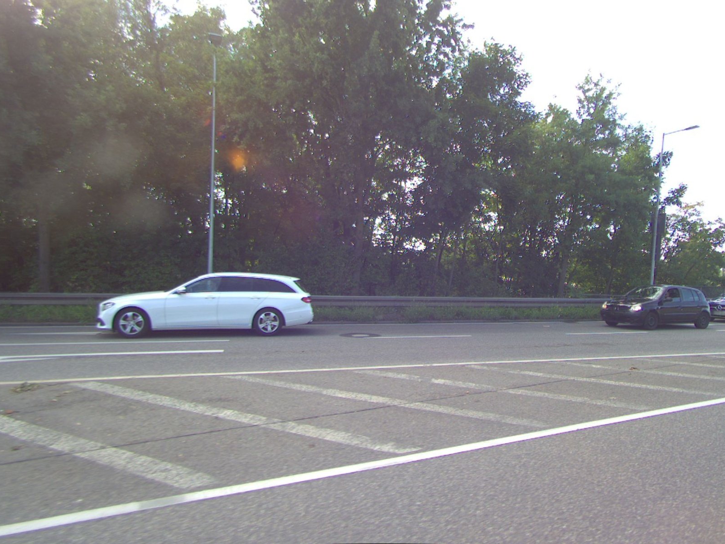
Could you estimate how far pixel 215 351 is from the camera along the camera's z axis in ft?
26.5

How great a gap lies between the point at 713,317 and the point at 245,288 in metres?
17.9

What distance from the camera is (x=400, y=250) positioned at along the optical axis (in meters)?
21.2

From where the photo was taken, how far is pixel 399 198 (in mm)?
21313

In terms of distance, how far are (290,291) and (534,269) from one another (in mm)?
18039

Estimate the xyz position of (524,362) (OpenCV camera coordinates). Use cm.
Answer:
(275, 148, 742)

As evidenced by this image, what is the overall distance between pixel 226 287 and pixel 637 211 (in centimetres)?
1821

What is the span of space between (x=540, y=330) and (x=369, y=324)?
4.74m

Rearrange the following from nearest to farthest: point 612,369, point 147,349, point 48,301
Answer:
point 612,369 < point 147,349 < point 48,301

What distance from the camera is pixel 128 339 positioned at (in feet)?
30.3

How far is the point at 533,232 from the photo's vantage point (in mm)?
24163

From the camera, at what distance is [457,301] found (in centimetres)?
1569

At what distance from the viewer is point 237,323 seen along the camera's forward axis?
35.0 feet

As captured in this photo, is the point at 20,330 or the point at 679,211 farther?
the point at 679,211

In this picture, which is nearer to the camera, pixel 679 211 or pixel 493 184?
pixel 493 184

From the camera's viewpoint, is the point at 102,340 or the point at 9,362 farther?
the point at 102,340

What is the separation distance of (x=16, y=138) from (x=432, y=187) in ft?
39.1

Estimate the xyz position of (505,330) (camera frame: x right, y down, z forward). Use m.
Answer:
(3.84, 1.51, 11.77)

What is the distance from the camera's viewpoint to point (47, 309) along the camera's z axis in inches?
501

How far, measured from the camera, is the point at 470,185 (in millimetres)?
15512

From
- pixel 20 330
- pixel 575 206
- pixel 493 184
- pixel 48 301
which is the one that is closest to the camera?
pixel 20 330

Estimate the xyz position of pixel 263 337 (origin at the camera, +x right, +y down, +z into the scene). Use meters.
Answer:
(-2.17, 1.39, 9.91)

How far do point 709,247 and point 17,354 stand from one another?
106 ft
